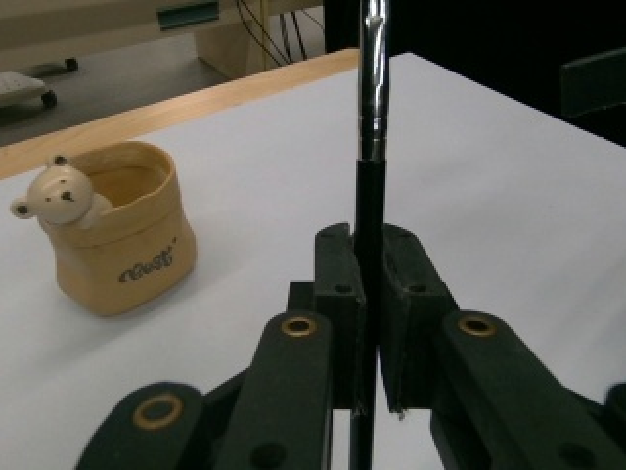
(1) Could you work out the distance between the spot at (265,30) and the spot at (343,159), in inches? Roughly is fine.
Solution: 54
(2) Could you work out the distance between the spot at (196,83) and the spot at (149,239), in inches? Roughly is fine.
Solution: 70
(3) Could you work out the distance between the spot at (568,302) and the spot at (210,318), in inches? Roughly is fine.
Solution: 9
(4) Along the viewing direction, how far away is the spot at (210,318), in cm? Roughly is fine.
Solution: 26
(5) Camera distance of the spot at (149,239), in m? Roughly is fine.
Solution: 0.24
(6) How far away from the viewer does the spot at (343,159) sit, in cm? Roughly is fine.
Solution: 39
